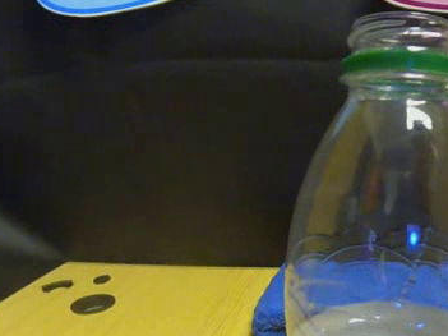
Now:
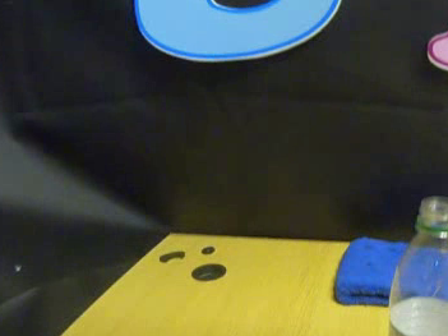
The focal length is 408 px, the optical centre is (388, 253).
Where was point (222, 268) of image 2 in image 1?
[111, 299]
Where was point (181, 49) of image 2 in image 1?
[72, 6]
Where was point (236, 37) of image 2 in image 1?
out of view
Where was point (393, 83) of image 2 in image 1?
[334, 30]
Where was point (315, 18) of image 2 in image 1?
out of view
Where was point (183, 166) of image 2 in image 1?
[67, 162]
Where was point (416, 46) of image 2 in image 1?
out of view
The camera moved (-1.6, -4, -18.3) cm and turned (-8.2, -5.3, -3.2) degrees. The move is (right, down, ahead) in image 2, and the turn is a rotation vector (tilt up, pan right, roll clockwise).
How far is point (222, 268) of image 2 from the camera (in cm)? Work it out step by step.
Same point in image 1: (111, 299)
Lens distortion: too large to triangulate
Depth ≈ 58.8 cm
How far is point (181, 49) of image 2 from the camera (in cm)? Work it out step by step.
Same point in image 1: (72, 6)
Lens distortion: too large to triangulate
Depth ≈ 40.9 cm
